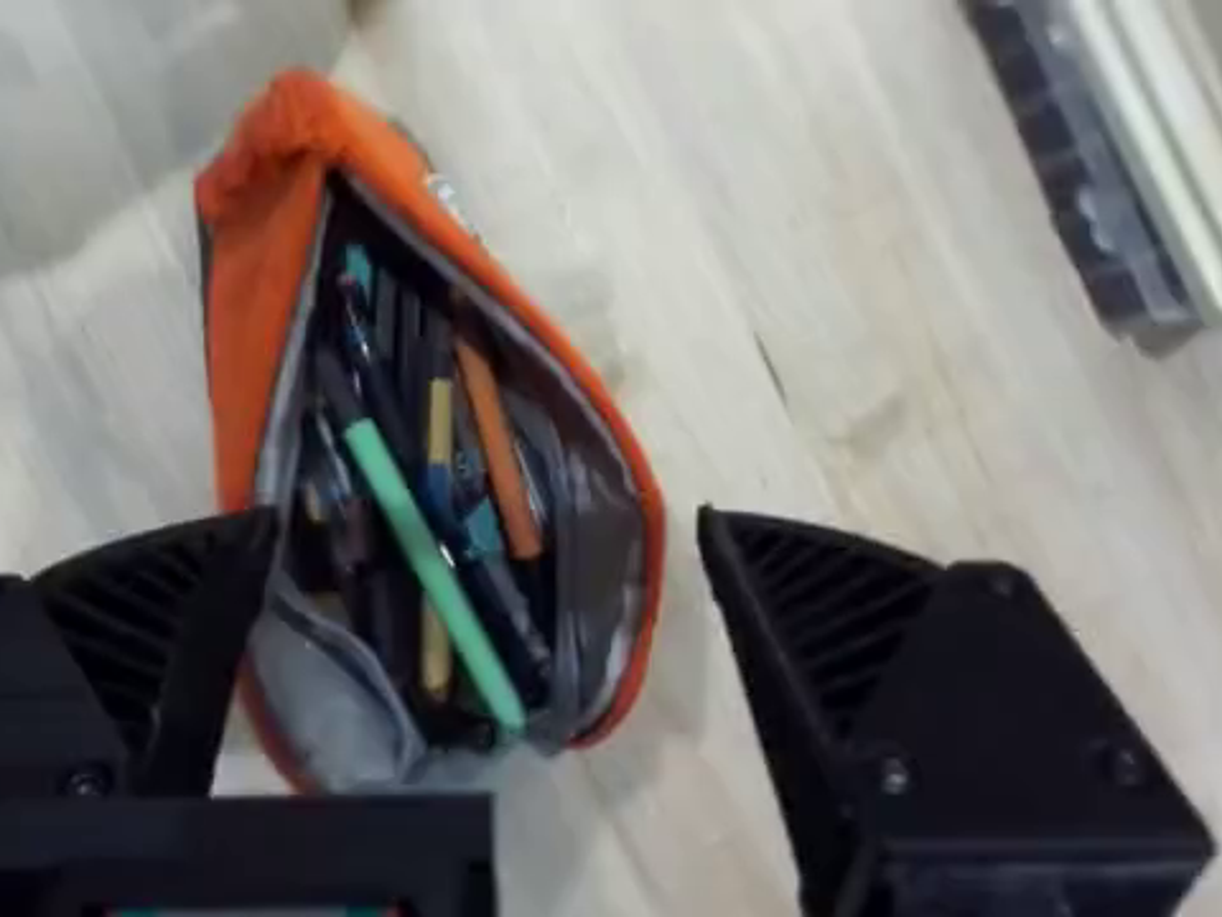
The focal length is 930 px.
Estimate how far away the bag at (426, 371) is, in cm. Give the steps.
Real size ≈ 22.3 cm
Edges: (402, 137), (469, 775)
Size in the image = sqrt((469 - 402)^2 + (775 - 137)^2) = 642 px
Distance from the camera = focal length * real size / size in the image = 930 * 22.3 / 642 = 32.3 cm
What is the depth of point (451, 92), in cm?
34.5
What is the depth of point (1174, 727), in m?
0.381
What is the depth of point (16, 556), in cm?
32.1
